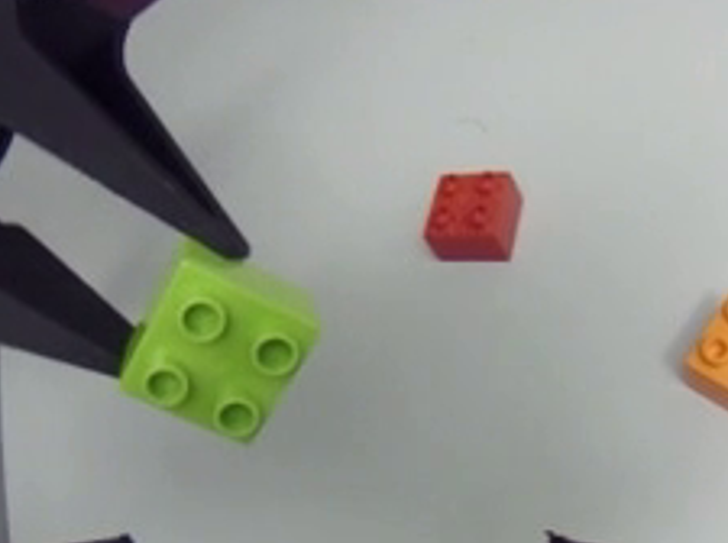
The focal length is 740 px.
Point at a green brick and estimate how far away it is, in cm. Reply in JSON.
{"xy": [224, 337], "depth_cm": 14.2}
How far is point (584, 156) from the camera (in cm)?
28.8
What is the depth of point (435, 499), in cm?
25.6
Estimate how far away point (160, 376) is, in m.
0.14
